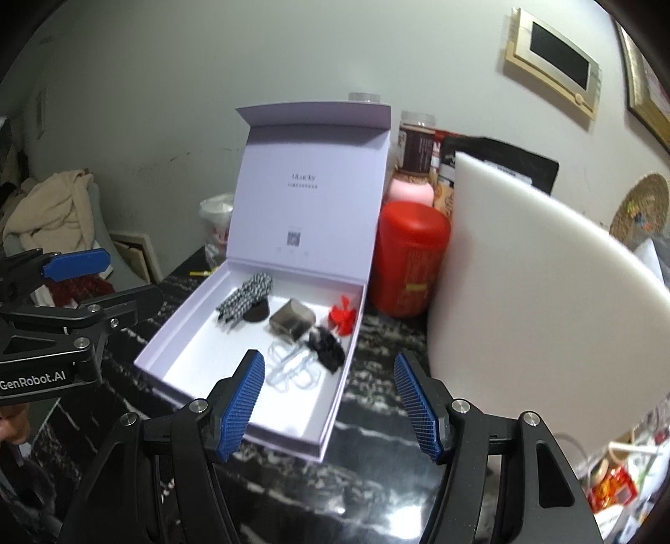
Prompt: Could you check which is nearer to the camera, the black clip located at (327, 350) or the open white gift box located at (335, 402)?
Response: The open white gift box

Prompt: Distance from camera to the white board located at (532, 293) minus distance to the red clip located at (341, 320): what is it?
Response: -19.2 cm

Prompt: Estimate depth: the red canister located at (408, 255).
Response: 31.0 cm

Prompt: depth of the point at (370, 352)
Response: 32.9 cm

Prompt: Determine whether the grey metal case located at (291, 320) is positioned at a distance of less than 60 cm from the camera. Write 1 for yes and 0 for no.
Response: 1

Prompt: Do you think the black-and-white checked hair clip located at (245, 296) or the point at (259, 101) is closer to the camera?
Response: The black-and-white checked hair clip located at (245, 296)

